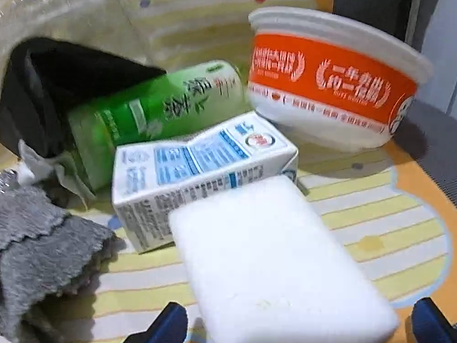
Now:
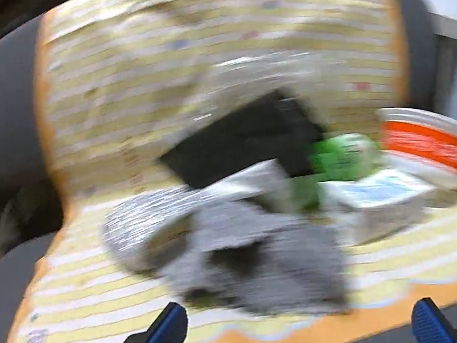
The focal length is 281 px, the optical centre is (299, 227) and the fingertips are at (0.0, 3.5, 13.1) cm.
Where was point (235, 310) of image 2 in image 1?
out of view
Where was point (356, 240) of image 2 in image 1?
[133, 245]
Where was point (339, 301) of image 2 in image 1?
out of view
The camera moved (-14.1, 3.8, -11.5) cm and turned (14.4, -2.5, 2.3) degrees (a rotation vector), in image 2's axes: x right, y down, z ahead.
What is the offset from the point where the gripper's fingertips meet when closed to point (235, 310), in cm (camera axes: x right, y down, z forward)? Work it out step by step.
Match in image 1: out of view, so can't triangulate
Depth: about 19.5 cm
Right of the camera: about -4.6 cm
Down from the camera: about 6.0 cm
Offset = (right, down, depth) - fingertips = (-4.6, 6.0, 19.5) - (0.0, 3.5, 13.1) = (-4.6, 2.5, 6.4) cm
Would closing now pinch that exact spot? no
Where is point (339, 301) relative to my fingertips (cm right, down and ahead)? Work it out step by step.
Match in image 1: out of view, so can't triangulate
Depth: about 19.7 cm
Right of the camera = (x - centre x) * depth / focal length = (339 - 299) * 19.7 / 281 = 2.8 cm
Down from the camera = (y - centre y) * depth / focal length = (301 - 227) * 19.7 / 281 = 5.2 cm
Offset = (right, down, depth) - fingertips = (2.8, 5.2, 19.7) - (0.0, 3.5, 13.1) = (2.8, 1.7, 6.6) cm
Would closing now pinch that exact spot? no
